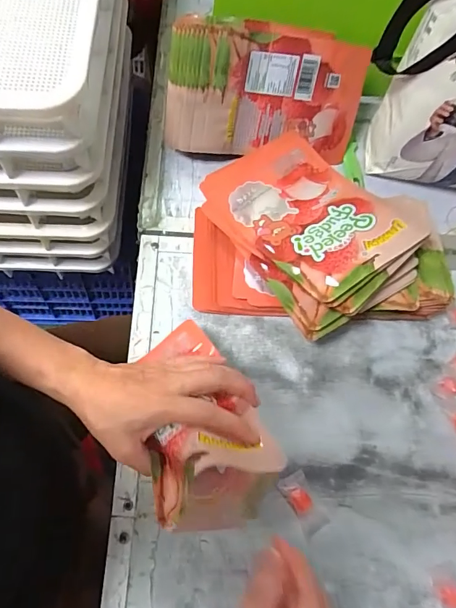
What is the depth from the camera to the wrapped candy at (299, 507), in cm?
45.4
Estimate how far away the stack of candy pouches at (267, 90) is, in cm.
60.1
